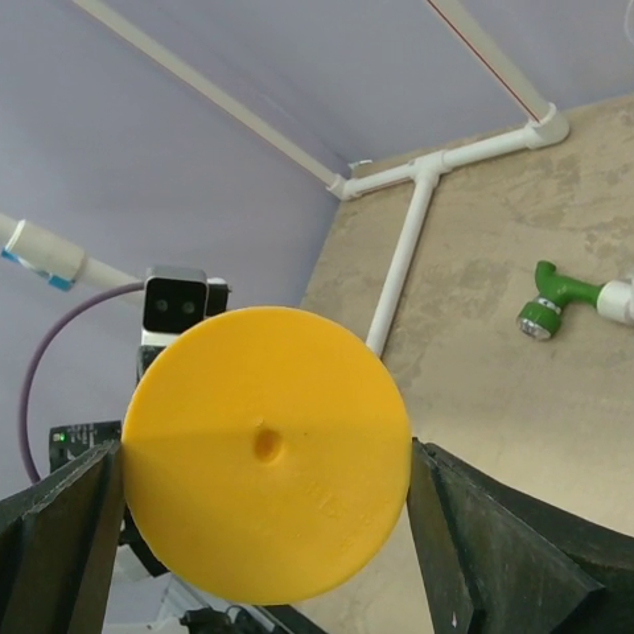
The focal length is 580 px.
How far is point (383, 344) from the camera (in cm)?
79.2
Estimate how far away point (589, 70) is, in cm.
66.5
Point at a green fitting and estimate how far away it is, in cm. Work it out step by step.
Pixel: (563, 289)
Opposite edges: (541, 339), (569, 277)
Span in pixels = sqrt((569 - 541)**2 + (339 - 277)**2) = 68 px
Real span ~ 7.1 cm
Distance from the camera = focal length * real span / span in pixels = 580 * 7.1 / 68 = 60.6 cm
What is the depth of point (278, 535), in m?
0.135
